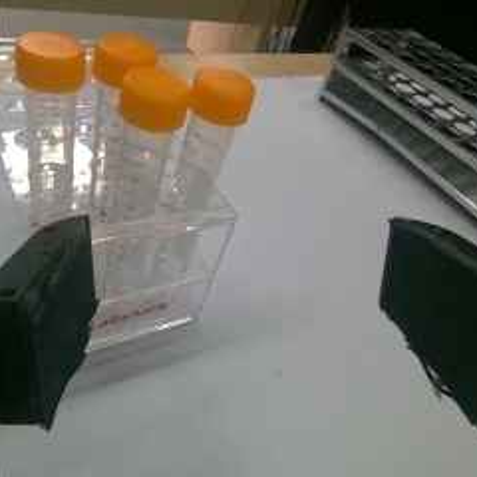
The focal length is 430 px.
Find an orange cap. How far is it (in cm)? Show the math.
Pixel: (50, 52)
Endpoints: (16, 62), (84, 62)
Size in pixels = 84 − 16 = 68 px
Real size ≈ 2.0 cm
Depth = focal length × real size ÷ size in pixels = 430 × 2.0 ÷ 68 = 12.6 cm
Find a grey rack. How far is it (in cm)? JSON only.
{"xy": [460, 122], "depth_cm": 35.5}
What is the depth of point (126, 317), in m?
0.19
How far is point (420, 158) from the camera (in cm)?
36.4
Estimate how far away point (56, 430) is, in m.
0.17
